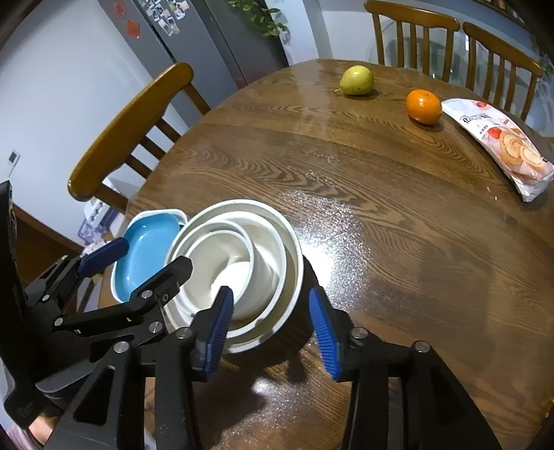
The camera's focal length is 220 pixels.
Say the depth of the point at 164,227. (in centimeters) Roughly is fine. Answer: 29
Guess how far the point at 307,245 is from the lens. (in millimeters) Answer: 234
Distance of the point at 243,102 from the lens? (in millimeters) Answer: 432
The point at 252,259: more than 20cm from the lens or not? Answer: no
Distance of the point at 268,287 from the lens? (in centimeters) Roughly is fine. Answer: 17
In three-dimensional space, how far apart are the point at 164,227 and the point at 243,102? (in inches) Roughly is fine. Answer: 13
